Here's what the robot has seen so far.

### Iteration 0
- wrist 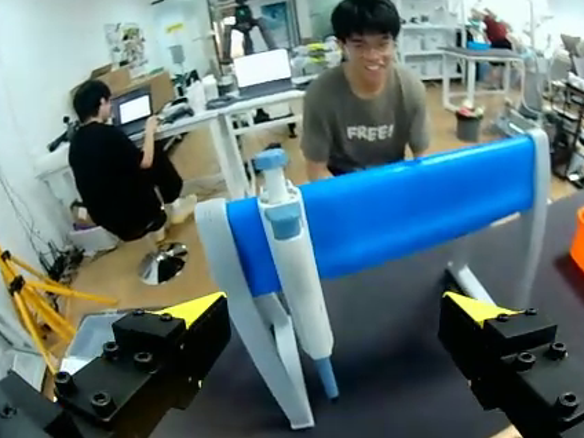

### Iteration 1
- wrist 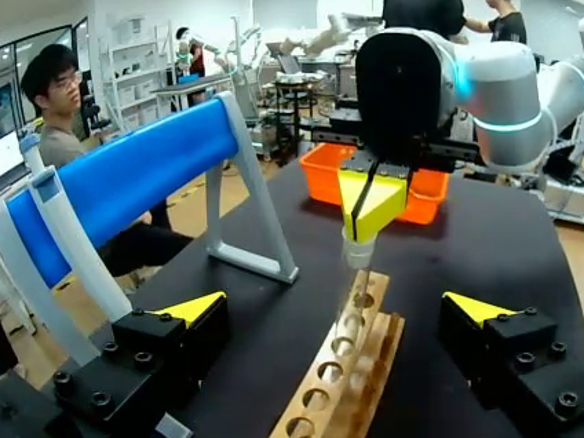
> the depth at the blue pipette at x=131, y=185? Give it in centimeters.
22.6
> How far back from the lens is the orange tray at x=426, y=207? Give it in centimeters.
49.2
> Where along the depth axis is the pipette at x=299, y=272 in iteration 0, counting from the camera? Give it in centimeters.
16.7
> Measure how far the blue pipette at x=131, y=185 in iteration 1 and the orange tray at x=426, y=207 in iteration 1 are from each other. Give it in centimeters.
46.7
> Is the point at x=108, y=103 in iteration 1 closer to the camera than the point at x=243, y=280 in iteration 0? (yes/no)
no
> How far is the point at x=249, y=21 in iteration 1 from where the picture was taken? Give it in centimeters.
537.3
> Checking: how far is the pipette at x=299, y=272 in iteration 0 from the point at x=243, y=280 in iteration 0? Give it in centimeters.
4.6
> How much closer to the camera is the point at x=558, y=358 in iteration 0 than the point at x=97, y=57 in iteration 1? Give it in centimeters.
319.4
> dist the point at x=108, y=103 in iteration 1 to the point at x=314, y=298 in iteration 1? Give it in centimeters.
472.5
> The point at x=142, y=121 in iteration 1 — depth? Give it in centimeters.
395.7
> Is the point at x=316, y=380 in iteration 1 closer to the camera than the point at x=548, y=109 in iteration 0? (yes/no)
yes
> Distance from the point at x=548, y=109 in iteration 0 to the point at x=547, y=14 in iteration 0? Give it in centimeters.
118.5
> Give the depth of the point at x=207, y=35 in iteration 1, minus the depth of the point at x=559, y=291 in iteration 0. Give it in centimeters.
439.8
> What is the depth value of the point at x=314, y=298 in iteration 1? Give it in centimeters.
40.8
